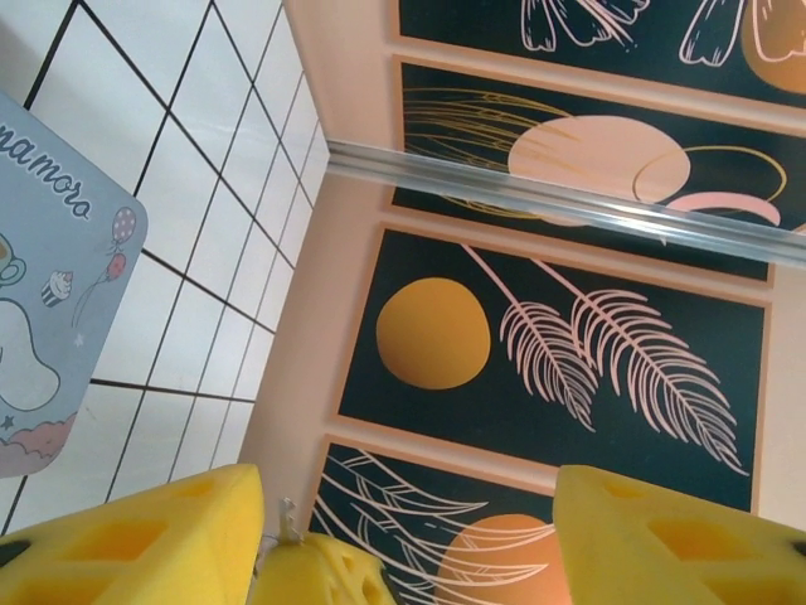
Q: How far should the hand move laterally to line up with the cartoon tin box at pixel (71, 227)? Use centimetres. Leave out the unit. Positive means right.
A: -13.5
Q: How far forward until the jaws are level with the cartoon tin box? Use centimetres. Leave out the unit.
A: 12.2
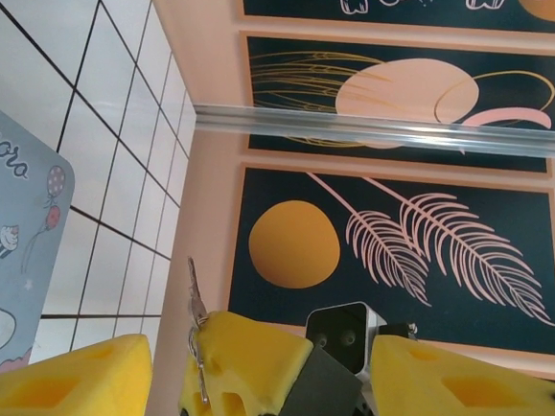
Q: How far should the hand move laterally to line up with the cartoon tin box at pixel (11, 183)? Use centimetres. Leave out the unit. Use signs: + is right.
A: -11.3
Q: How far forward until the jaws are level with the cartoon tin box? Use centimetres. Leave out the unit.
A: 8.9
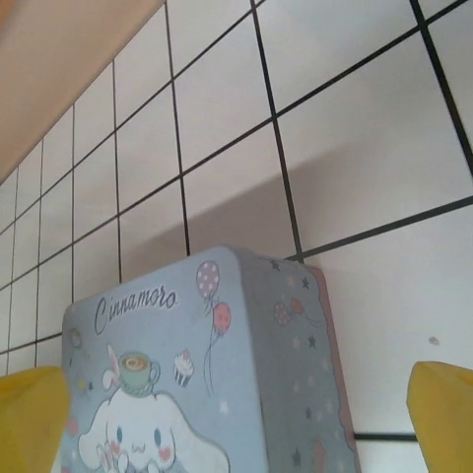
Q: How far should the hand move laterally to line up with the pale blue cartoon tin box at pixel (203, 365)? Use centimetres. Leave out the unit. Count right as positive.
A: -1.3
Q: How far forward until the jaws are level with the pale blue cartoon tin box? Use centimetres. Leave out the unit.
A: 6.2
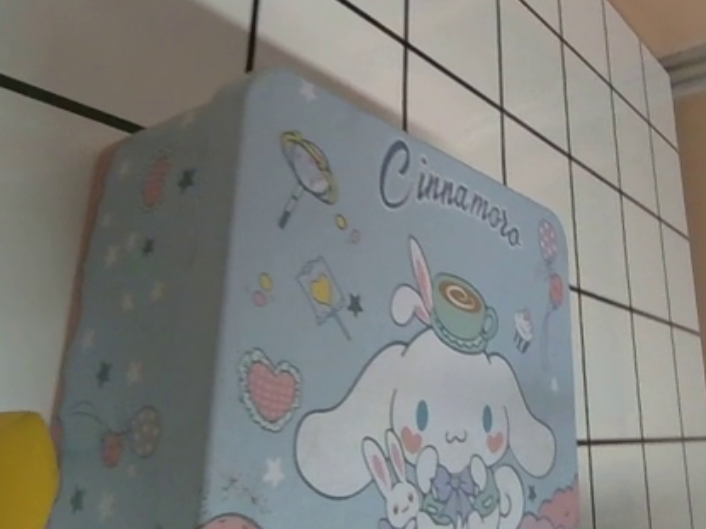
Q: How far should the hand move laterally to line up with the cartoon tin box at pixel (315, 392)? Use centimetres. Leave out the unit. Use signs: + is right.
A: -1.6
Q: How far forward until the jaws are level with the cartoon tin box? Use centimetres. Leave out the unit.
A: 5.3
